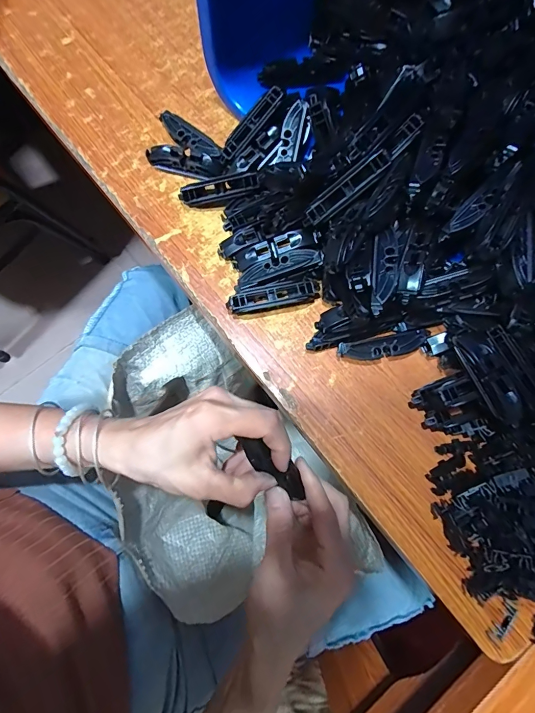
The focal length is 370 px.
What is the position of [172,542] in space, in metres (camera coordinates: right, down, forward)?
(-0.103, 0.201, 0.397)

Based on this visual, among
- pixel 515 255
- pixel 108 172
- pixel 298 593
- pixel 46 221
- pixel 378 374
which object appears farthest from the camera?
pixel 46 221

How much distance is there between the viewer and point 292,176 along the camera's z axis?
0.31 meters

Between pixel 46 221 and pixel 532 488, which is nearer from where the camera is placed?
pixel 532 488

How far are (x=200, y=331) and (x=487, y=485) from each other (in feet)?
1.07

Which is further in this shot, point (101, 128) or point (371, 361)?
point (101, 128)

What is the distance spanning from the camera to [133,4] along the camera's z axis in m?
0.41

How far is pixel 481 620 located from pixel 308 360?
0.25 m

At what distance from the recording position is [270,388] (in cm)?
32.5

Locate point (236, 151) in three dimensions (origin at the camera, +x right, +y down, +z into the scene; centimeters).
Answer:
(-2.9, -19.3, 34.6)

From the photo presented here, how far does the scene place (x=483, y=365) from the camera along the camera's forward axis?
0.28 metres

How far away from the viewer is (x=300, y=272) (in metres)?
0.32

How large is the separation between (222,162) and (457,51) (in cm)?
21.2

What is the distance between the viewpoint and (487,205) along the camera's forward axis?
279mm

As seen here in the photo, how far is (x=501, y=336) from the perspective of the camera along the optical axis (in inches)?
11.17

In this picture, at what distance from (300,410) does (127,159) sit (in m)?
0.30

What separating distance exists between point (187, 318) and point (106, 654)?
0.31m

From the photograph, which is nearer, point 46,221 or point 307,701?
point 307,701

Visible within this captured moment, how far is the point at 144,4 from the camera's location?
1.354 feet

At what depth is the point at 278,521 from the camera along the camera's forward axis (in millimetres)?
246

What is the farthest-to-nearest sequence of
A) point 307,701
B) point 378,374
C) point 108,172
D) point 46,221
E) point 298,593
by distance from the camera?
point 46,221 → point 307,701 → point 108,172 → point 378,374 → point 298,593

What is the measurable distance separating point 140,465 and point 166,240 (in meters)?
0.21

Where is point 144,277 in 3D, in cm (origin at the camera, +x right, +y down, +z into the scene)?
(-18.3, -11.7, 54.8)
